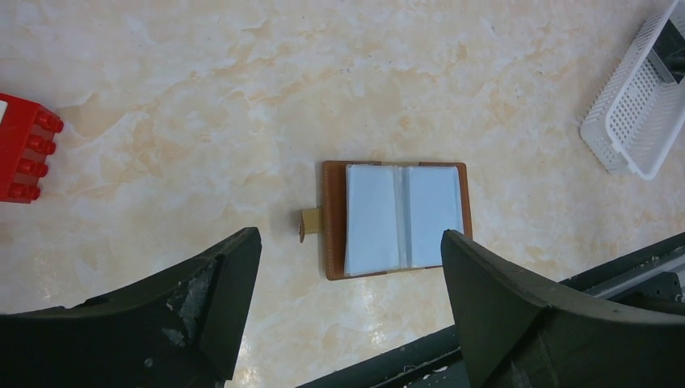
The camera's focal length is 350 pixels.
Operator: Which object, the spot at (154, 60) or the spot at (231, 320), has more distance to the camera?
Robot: the spot at (154, 60)
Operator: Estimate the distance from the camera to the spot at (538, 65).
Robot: 418 millimeters
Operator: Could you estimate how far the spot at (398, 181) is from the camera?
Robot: 328 millimeters
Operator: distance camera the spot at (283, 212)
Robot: 297 millimeters
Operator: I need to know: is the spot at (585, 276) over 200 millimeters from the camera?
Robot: yes
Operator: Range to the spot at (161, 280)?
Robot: 89 millimeters
